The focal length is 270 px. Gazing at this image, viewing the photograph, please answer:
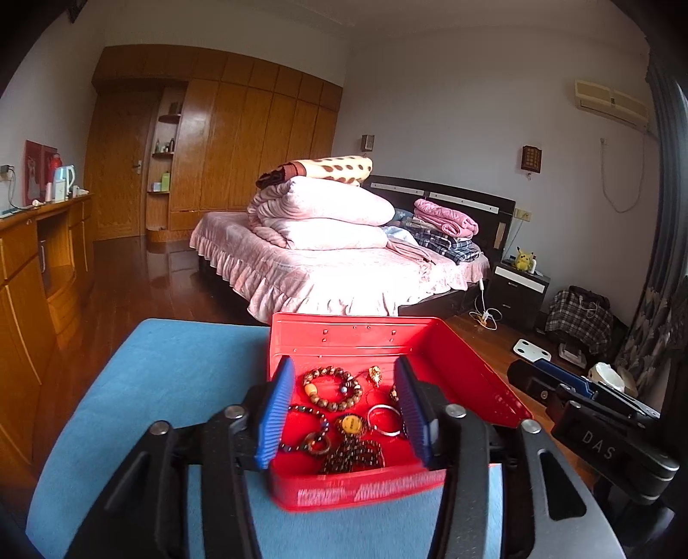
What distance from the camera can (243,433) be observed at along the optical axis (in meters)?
0.070

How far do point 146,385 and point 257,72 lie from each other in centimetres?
379.2

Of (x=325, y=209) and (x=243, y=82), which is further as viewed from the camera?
(x=243, y=82)

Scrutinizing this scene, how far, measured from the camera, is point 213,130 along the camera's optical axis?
2.471 meters

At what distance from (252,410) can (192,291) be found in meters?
1.905

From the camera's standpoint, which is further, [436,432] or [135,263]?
[135,263]

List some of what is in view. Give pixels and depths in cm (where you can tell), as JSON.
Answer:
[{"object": "wooden bead bracelet", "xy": [331, 387]}, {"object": "blue-covered counter", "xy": [172, 387], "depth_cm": 24.8}, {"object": "thin silver bangle", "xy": [385, 419]}, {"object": "shallow red tray", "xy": [465, 370], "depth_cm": 31.5}, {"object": "round yellow tag", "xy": [351, 424], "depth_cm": 25.0}]

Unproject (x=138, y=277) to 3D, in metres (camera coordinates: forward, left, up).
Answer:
(1.660, 1.666, 0.120)

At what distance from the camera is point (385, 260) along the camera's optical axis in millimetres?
1261

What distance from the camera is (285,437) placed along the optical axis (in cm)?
23.0

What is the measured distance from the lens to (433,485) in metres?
0.180

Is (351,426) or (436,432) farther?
(351,426)

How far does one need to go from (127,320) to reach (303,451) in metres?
1.507

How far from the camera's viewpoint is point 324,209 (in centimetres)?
110.6

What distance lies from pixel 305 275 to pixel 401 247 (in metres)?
0.760

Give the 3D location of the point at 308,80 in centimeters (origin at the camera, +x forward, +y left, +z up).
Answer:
(289.0, 51.6, 308.5)

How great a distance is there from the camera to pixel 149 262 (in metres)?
1.992

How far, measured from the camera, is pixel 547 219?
1.782m
